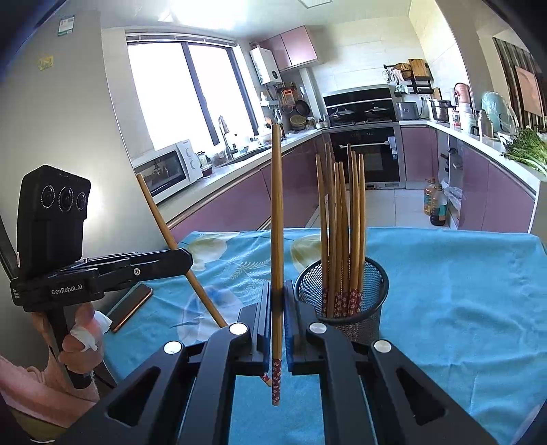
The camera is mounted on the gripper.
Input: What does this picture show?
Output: A kitchen with a blue-covered table in front, where a dark container holds several wooden sticks, and a black mechanical device and a hand are at the left.
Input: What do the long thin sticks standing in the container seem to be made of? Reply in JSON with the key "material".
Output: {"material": "wood"}
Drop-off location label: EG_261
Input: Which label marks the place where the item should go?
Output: EG_261
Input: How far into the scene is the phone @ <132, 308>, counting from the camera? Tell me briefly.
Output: Depth: 0.4m.
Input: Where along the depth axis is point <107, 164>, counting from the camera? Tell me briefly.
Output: Somewhere near 0.4m.
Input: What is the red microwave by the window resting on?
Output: The microwave is white; it's on the counter.
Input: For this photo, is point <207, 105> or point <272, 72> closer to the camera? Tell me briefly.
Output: Should be point <207, 105>.
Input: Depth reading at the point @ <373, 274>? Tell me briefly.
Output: 0.2m.
